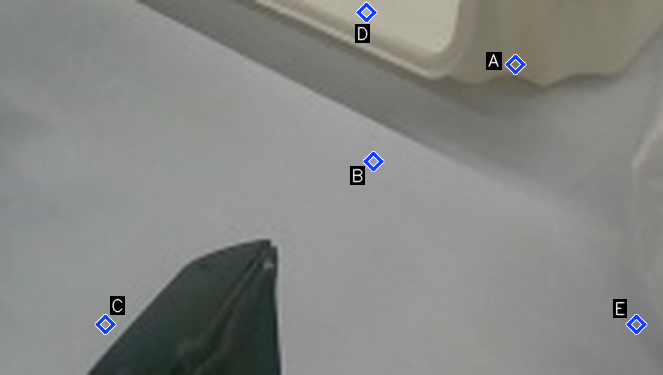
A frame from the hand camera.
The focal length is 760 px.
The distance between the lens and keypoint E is seventeen centimetres.
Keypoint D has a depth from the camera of twenty-seven centimetres.
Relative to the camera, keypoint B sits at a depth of twenty-three centimetres.
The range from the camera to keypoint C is twenty-one centimetres.
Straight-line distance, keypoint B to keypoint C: nine centimetres.
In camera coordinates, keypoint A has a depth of twenty-two centimetres.
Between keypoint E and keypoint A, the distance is nine centimetres.
